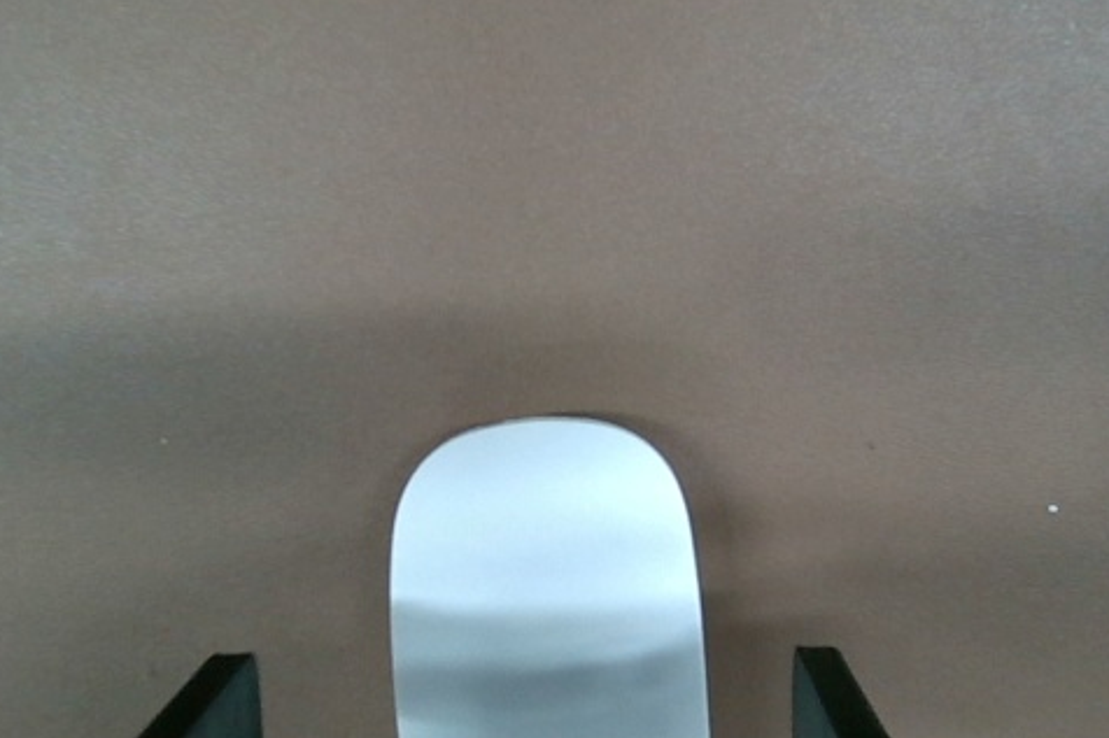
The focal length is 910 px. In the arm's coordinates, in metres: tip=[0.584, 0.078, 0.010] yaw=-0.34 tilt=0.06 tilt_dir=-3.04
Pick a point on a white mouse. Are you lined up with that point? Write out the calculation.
White mouse: pixel (551, 655)
Where the gripper would land: (534, 651)
Offset right in the picture: about 0.003 m
Offset up in the picture: about -0.001 m
Picture right, in the arm's axes = (cos(yaw), sin(yaw)) = (cos(-0.34), sin(-0.34)) = (0.943, -0.333)
Picture up, in the arm's axes = (-sin(yaw), cos(yaw)) = (0.333, 0.943)
Move = offset right * picture right + offset up * picture up = 0.003 * (0.943, -0.333) + (-0.001) * (0.333, 0.943) = (0.002, -0.002) m
Goal = tip + move = (0.584, 0.078) + (0.002, -0.002) = (0.586, 0.076) m
Length of the move = sqrt(0.002^2 + (-0.002)^2) = 0.003 m
Lined up (within 0.02 m)? 0.003 < 0.02, so yes
